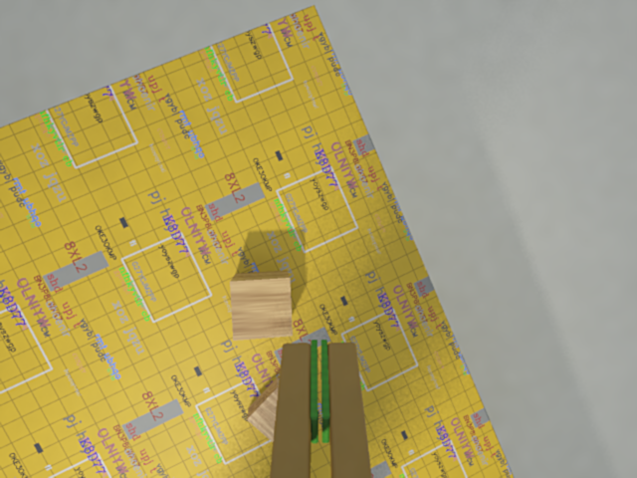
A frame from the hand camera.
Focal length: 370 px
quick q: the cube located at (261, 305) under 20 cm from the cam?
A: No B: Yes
A
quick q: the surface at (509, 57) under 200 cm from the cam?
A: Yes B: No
A
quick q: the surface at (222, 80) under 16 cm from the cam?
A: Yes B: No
B
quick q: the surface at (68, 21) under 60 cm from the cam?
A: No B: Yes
A
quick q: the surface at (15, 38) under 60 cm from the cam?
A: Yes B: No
B
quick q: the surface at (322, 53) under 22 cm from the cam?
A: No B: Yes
A
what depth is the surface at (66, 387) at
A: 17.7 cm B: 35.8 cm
B
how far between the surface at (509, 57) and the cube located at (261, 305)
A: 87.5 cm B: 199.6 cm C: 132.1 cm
C
